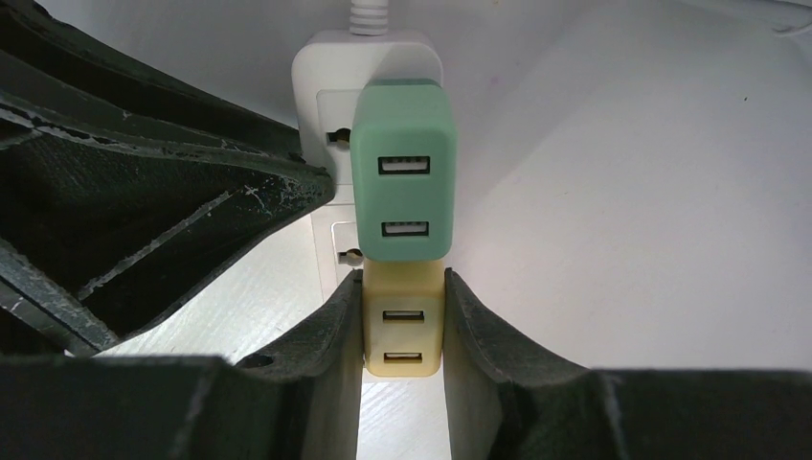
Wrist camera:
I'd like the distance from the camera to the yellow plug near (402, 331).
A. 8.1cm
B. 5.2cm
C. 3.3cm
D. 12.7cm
D. 12.7cm
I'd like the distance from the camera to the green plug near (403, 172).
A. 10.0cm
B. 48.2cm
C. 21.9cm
A. 10.0cm
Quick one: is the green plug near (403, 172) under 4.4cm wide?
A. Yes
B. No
A. Yes
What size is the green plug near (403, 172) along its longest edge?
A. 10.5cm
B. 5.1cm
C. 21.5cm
B. 5.1cm
